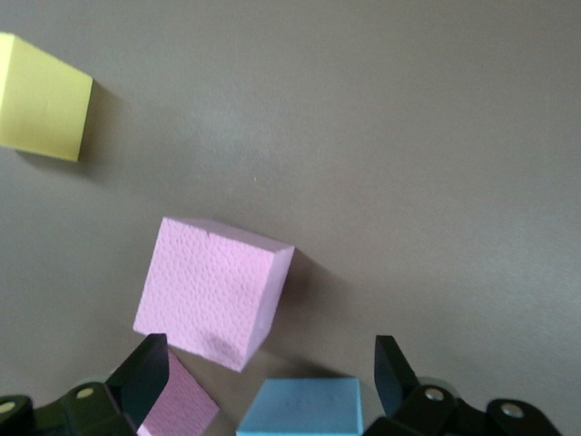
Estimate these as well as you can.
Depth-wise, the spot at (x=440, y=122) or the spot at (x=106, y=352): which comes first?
spot at (x=440, y=122)
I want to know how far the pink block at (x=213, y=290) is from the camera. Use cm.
17.1
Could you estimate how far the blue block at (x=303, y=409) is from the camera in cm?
18.7
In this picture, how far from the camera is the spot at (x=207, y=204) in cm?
23.8
